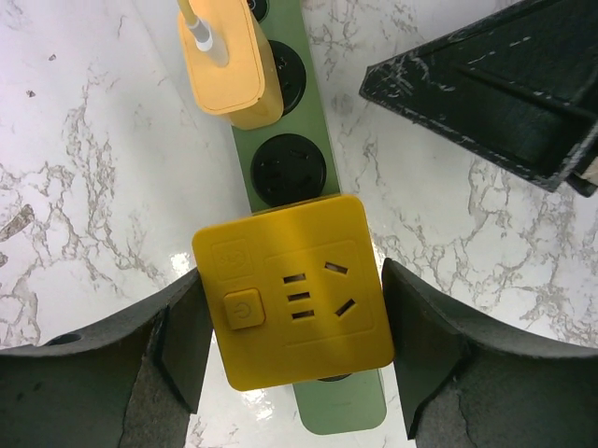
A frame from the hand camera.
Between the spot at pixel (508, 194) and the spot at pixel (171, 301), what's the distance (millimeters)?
around 209 mm
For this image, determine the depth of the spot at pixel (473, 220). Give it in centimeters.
around 22 cm
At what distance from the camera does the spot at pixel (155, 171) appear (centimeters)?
around 20 cm
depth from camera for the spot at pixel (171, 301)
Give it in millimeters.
around 99 mm
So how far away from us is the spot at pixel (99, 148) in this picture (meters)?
around 0.20 m
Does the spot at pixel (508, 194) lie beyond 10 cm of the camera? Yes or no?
yes
